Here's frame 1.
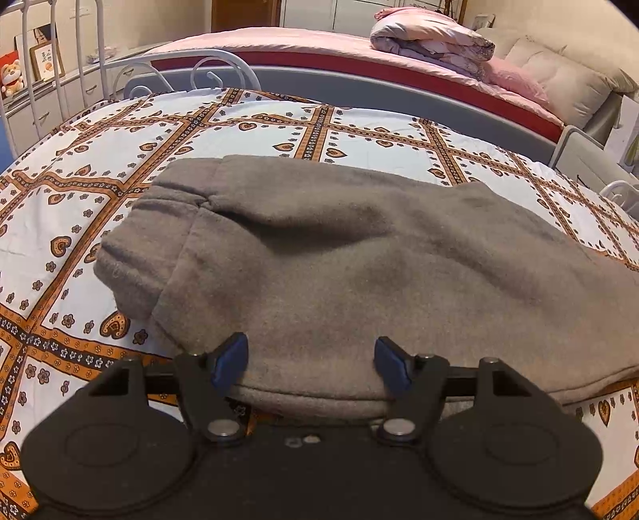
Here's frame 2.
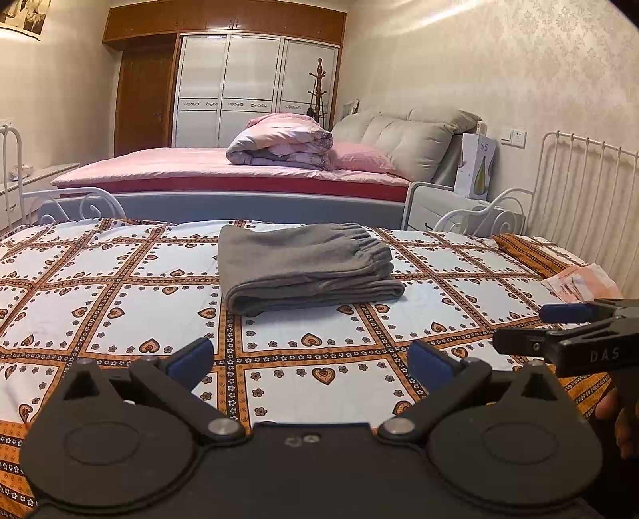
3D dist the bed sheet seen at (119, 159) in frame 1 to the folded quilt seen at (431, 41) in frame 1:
125.6 centimetres.
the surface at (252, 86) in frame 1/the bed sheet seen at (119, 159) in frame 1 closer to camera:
The bed sheet seen at (119, 159) in frame 1.
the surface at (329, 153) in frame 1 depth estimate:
35.0 centimetres.
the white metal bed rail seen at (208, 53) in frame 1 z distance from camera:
47.8 centimetres.
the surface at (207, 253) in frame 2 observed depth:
57.9 centimetres.
